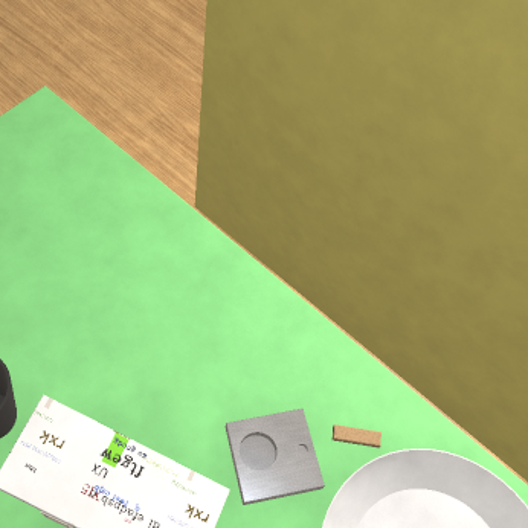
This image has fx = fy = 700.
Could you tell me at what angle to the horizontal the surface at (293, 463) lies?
1°
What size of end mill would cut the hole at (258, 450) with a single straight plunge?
4.0cm
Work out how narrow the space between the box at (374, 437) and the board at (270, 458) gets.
2.5cm
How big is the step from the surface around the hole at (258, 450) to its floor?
1.2cm
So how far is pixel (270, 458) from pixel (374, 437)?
11.4cm
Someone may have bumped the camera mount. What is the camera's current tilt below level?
60°
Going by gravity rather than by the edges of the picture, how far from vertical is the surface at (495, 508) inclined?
57°
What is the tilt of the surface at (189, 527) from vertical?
79°
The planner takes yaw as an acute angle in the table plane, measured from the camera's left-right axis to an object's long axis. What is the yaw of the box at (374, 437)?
6°
